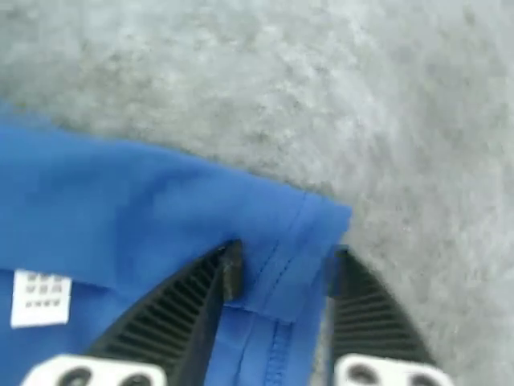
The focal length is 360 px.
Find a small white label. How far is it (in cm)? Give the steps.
Position in the image: (39, 300)
Edges: (39, 326), (43, 274)
Size in pixels = sqrt((43 - 39)^2 + (326 - 274)^2) = 52 px
Real size ≈ 1.5 cm
Distance from the camera = focal length * real size / size in pixels = 360 * 1.5 / 52 = 10.4 cm
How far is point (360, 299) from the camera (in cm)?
9.9
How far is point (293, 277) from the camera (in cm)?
12.0
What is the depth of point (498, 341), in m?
0.144
